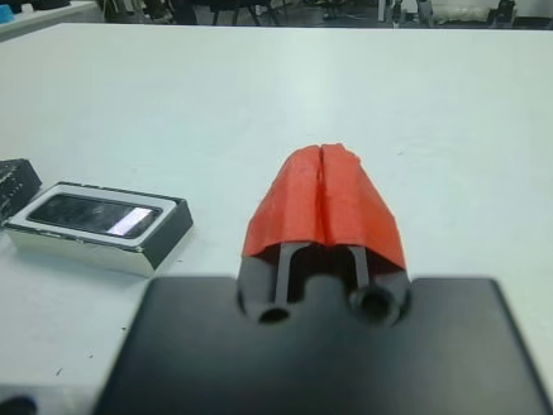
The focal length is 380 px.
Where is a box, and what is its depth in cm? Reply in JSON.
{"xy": [93, 239], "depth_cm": 21.7}
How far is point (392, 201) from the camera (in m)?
0.265
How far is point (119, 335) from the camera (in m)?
0.187
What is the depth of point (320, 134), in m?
0.353
